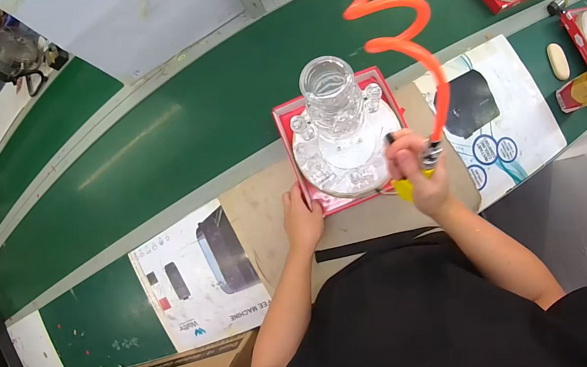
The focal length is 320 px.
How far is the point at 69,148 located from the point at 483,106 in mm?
1148

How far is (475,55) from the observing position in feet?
1.900

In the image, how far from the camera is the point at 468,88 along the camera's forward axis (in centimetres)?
58.0

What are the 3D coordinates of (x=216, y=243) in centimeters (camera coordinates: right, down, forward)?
(-17.4, 13.6, 68.6)

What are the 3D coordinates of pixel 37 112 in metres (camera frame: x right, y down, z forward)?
(-0.895, -0.244, 0.807)

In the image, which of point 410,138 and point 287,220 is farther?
point 287,220

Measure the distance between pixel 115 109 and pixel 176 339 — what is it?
652 mm

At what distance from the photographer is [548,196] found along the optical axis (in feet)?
1.989

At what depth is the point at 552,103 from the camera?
0.531 m

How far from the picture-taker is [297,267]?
1.650 ft

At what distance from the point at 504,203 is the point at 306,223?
82.8cm

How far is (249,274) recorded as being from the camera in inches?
26.29

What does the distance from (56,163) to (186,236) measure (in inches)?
22.76

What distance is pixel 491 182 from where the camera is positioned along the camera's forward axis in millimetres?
564

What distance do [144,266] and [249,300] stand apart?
0.976 ft

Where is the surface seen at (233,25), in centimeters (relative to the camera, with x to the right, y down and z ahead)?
(-15.0, -39.4, 70.5)

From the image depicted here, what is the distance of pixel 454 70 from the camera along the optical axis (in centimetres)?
58.6

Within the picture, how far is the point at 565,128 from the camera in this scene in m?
0.515

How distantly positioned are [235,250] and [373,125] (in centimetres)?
39.3
